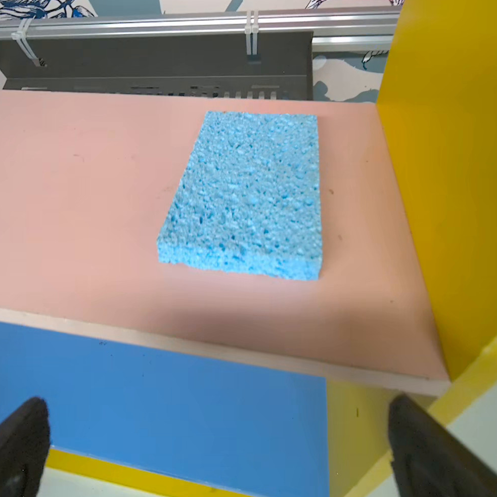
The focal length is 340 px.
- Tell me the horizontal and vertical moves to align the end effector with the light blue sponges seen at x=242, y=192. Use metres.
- Right 0.011 m; up 0.020 m.
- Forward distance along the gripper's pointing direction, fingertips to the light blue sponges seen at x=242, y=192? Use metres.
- 0.102 m.
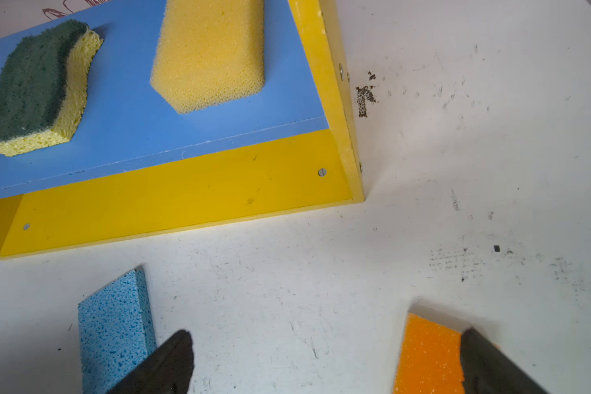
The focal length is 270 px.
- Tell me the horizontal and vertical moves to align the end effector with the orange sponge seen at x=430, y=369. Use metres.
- Right 0.080 m; down 0.122 m.
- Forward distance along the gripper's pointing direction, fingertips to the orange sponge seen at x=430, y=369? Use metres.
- 0.068 m.
